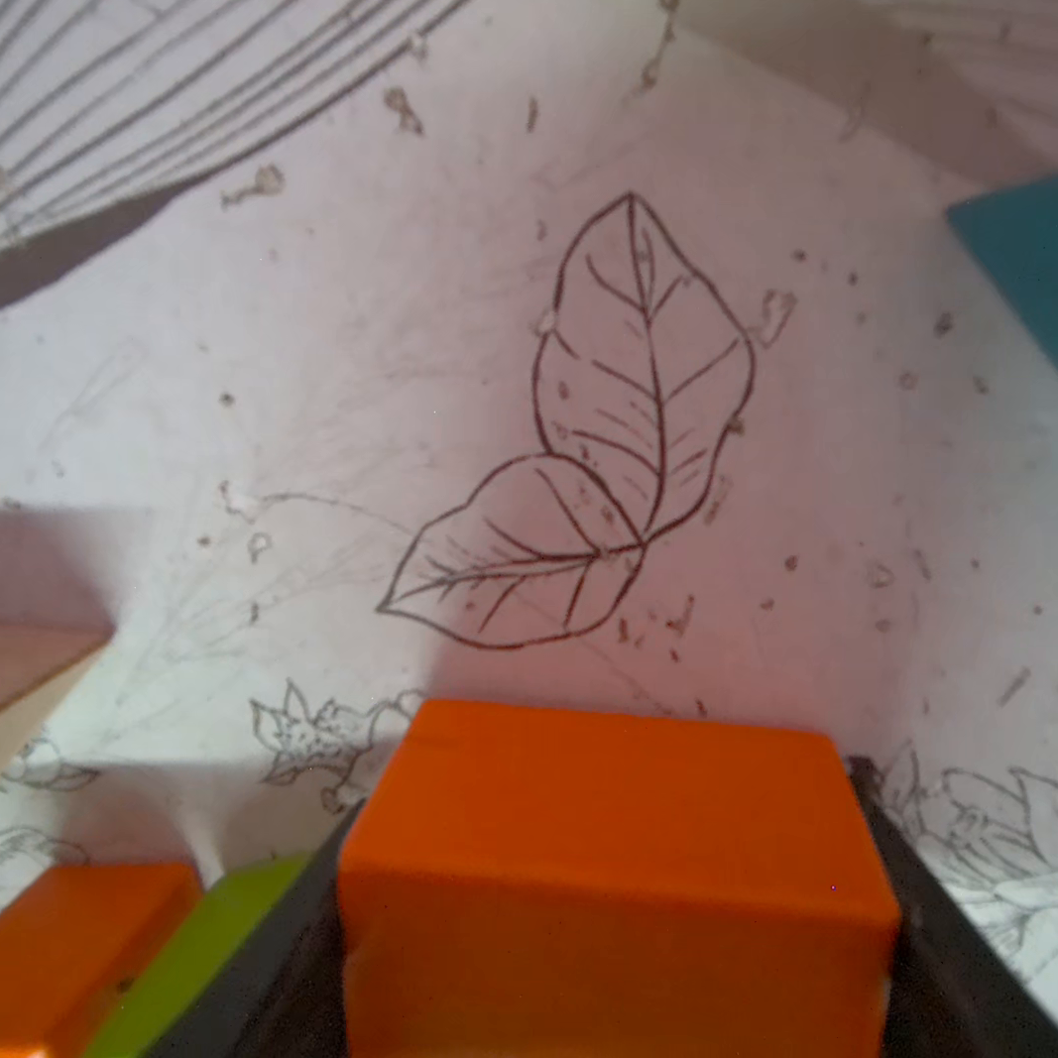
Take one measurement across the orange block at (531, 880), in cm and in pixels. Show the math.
True span ≈ 6.0 cm
Opposite edges: (338, 880), (887, 880)
Span in the image = 887 - 338 = 549 px
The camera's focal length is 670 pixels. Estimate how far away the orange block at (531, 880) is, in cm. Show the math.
Distance from the camera = focal length * true span / span in the image = 670 * 6.0 / 549 = 7.3 cm
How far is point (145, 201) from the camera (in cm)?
9.2
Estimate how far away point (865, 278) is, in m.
0.083
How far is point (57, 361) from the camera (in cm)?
9.9
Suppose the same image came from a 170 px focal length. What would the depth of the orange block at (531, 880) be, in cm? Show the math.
Distance from the camera = focal length * true span / span in the image = 170 * 6.0 / 549 = 1.9 cm
